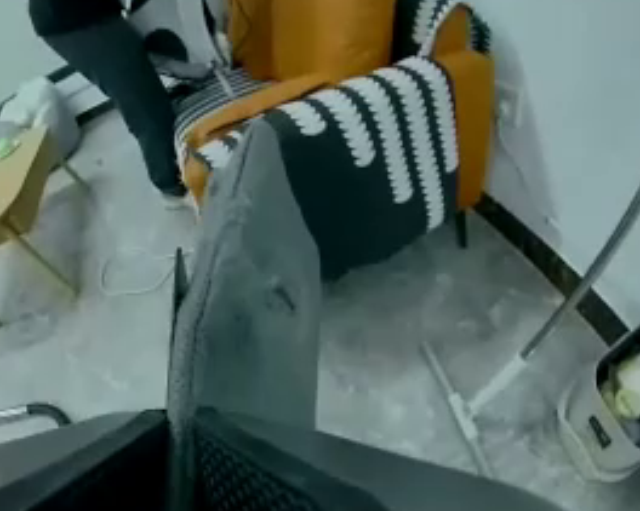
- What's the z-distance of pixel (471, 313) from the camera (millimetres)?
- 989 millimetres
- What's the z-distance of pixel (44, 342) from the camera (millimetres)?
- 1042 millimetres
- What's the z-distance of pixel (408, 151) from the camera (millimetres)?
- 739 millimetres
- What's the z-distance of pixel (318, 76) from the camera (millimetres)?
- 789 millimetres
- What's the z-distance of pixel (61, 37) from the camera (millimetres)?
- 836 millimetres
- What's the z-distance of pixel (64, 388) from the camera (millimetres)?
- 918 millimetres
